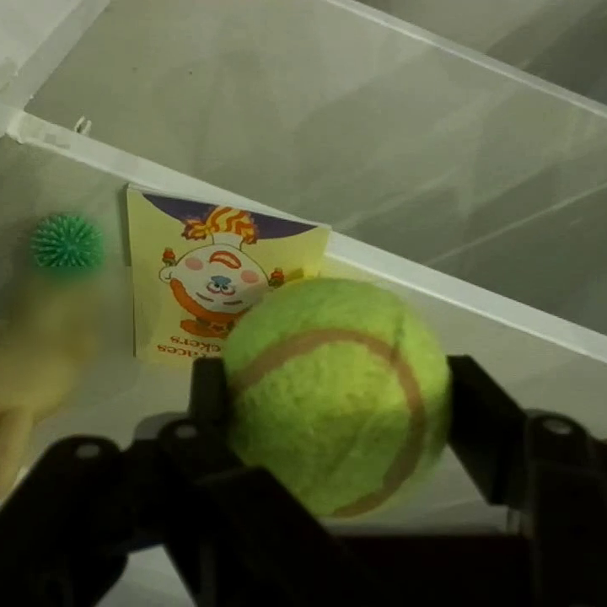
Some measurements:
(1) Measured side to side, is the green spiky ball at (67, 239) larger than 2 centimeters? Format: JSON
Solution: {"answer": true}
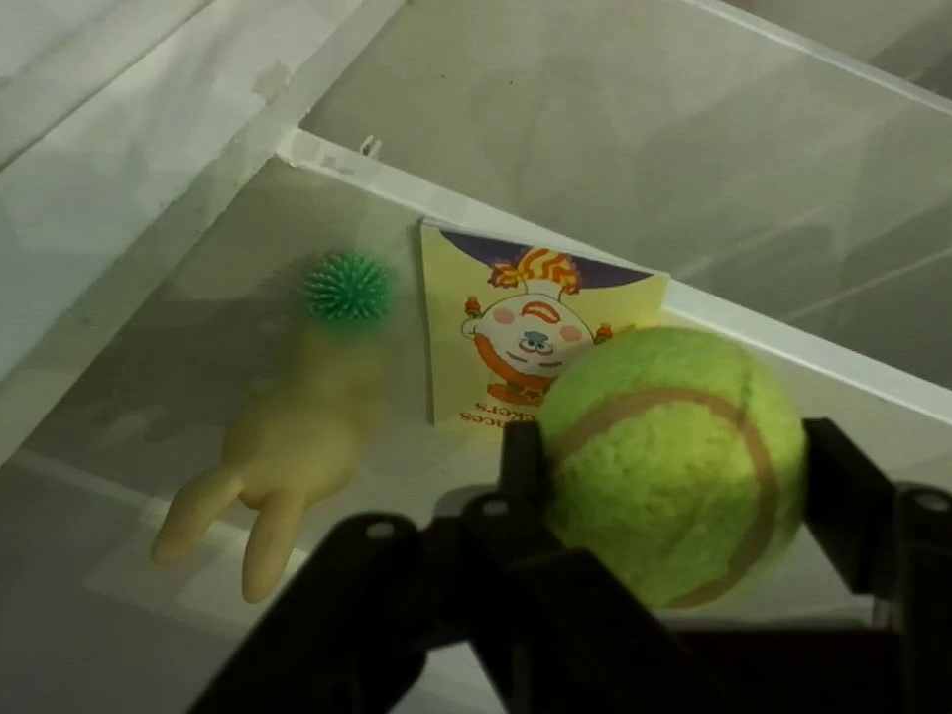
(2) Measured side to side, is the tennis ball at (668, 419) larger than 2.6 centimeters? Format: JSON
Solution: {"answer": true}
